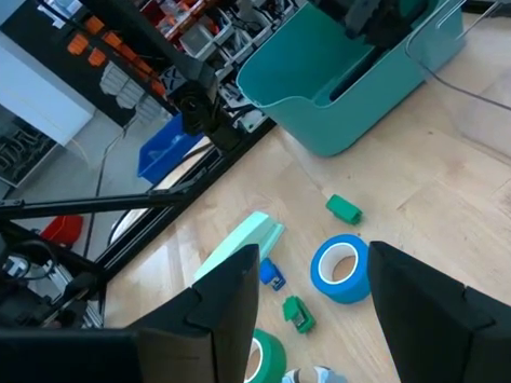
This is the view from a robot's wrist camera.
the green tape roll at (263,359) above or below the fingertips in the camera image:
below
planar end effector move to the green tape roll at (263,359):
left: 1.0 inches, down: 7.8 inches
